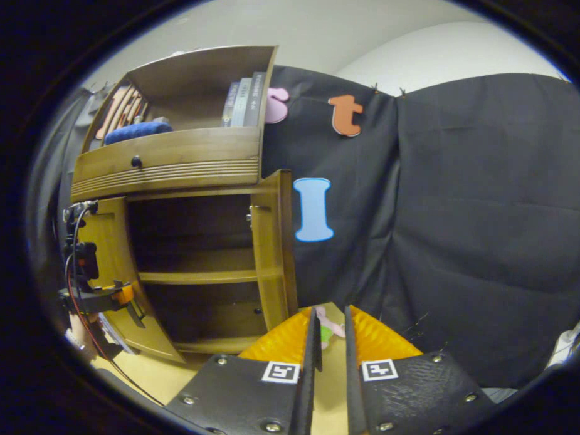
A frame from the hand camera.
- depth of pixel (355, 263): 88.3 centimetres.
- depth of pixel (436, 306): 59.6 centimetres.
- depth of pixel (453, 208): 58.1 centimetres.
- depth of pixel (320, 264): 84.3 centimetres.
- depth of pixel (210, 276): 43.8 centimetres.
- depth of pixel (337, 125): 83.9 centimetres.
